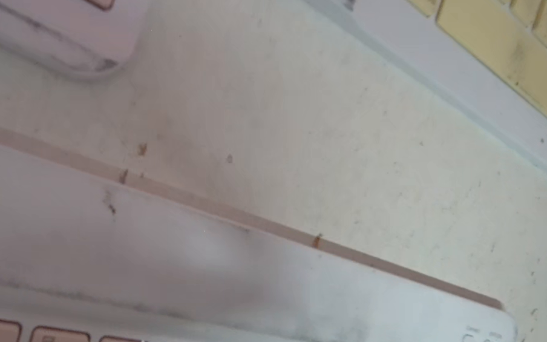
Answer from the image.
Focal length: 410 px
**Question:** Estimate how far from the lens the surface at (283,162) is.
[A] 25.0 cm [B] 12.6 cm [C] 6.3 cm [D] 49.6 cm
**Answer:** B

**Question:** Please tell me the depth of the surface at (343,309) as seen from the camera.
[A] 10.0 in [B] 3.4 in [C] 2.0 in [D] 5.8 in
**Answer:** D

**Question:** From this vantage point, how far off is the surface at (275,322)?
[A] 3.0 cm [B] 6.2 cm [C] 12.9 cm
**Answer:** C

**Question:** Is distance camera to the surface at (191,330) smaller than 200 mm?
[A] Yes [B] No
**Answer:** A

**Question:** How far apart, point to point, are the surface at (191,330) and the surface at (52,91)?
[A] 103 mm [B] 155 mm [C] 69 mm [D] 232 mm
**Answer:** C

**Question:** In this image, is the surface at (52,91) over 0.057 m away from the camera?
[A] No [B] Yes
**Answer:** B

